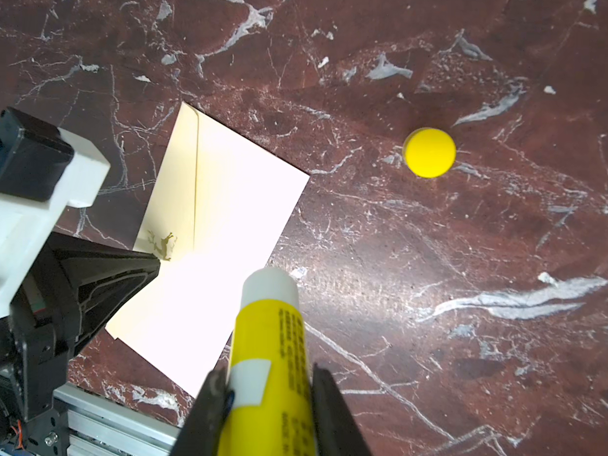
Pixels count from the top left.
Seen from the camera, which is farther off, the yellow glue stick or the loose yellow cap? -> loose yellow cap
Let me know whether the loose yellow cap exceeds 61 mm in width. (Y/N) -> N
